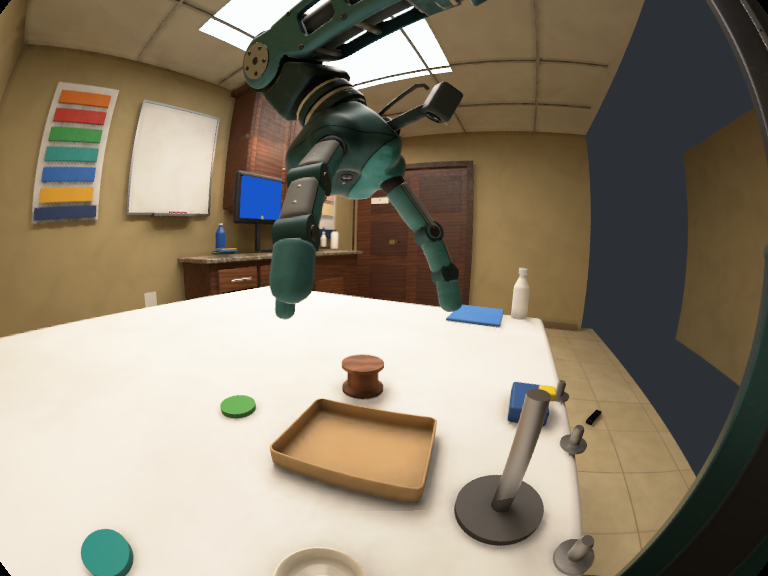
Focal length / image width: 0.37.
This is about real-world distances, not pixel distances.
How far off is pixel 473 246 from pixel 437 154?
1.45 meters

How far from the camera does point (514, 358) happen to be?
0.59 meters

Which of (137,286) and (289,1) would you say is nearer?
(289,1)

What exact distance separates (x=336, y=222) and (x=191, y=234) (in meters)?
2.38

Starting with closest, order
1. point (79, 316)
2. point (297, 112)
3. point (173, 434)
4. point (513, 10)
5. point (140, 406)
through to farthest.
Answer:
point (297, 112), point (173, 434), point (140, 406), point (513, 10), point (79, 316)

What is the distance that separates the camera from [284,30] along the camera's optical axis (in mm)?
160

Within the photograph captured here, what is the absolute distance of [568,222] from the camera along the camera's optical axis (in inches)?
122.78

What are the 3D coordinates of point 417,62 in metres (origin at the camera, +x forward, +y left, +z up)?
(1.957, -0.297, 2.002)

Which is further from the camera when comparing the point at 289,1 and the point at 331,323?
the point at 289,1

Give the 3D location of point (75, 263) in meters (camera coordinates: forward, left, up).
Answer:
(1.214, 2.314, 0.184)

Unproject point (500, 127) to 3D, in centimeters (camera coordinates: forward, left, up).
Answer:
(320.8, -158.0, 217.7)

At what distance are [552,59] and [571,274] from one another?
8.609ft

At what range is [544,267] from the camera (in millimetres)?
3350

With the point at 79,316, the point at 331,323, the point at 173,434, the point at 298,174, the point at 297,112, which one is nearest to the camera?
the point at 298,174

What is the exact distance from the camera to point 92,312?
1.37 m

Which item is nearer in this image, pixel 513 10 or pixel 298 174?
pixel 298 174

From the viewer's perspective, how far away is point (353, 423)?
0.36m

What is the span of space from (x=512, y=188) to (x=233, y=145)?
11.172ft

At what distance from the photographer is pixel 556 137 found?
298.8cm

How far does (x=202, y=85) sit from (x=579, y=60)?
3.46 m

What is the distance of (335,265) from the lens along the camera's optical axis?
3.40 metres

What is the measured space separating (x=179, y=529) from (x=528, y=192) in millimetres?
4088

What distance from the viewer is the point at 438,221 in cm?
384.5
